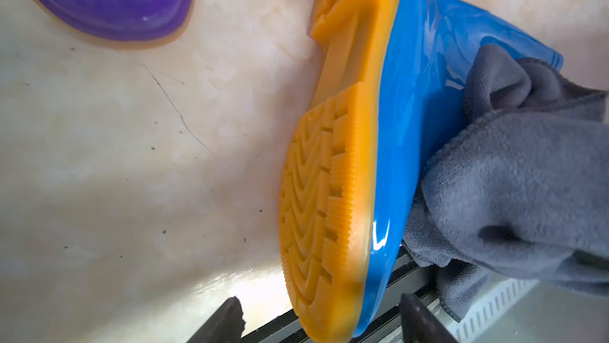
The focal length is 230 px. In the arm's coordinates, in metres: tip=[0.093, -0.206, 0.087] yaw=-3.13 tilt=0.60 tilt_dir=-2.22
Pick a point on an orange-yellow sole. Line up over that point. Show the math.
Orange-yellow sole: pixel (330, 167)
Going straight down, the gripper lands at: (316, 312)
Error right in the picture ≈ 0.009 m
Error up in the picture ≈ 0.059 m
Picture right, in the arm's axes = (cos(yaw), sin(yaw)) = (cos(-3.13), sin(-3.13)) = (-1.000, -0.012)
Picture up, in the arm's axes = (-sin(yaw), cos(yaw)) = (0.012, -1.000)
Move = error right × picture right + error up × picture up = 0.009 × (-1.000, -0.012) + 0.059 × (0.012, -1.000) = (-0.008, -0.059) m
New position = tip + move = (0.093, -0.206) + (-0.008, -0.059) = (0.085, -0.265) m
Distance to move = √((-0.008)² + (-0.059)²) = 0.060 m
Lined up already (within 0.02 m)? 0.060 ≥ 0.02, so no
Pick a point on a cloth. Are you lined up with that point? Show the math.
Cloth: pixel (527, 192)
Going straight down, the gripper lands at: (316, 312)
Error right in the picture ≈ 0.104 m
Error up in the picture ≈ 0.047 m
Picture right, in the arm's axes = (cos(yaw), sin(yaw)) = (cos(-3.13), sin(-3.13)) = (-1.000, -0.012)
Picture up, in the arm's axes = (-sin(yaw), cos(yaw)) = (0.012, -1.000)
Move = error right × picture right + error up × picture up = 0.104 × (-1.000, -0.012) + 0.047 × (0.012, -1.000) = (-0.103, -0.048) m
New position = tip + move = (0.093, -0.206) + (-0.103, -0.048) = (-0.010, -0.254) m
Distance to move = √((-0.103)² + (-0.048)²) = 0.114 m
Lined up (within 0.02 m)? 0.114 ≥ 0.02, so no
